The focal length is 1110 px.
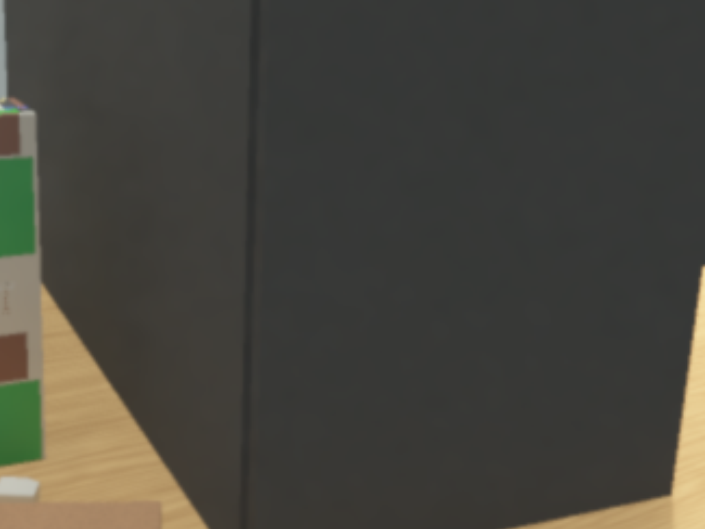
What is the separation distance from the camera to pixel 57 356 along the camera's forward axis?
0.647 meters

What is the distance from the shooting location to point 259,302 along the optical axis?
0.408 metres

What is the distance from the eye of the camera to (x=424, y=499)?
1.536 feet

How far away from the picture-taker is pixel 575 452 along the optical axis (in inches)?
19.65

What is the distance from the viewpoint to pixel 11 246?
486 mm

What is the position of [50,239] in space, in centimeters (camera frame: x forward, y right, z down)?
(72.6, -20.2, -1.6)

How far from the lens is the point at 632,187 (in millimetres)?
470

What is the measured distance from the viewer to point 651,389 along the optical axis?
1.669 ft

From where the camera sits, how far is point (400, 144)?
16.28 inches

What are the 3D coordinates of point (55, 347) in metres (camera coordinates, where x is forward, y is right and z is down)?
(0.659, -0.180, 0.051)

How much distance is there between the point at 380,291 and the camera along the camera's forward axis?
42.9 cm
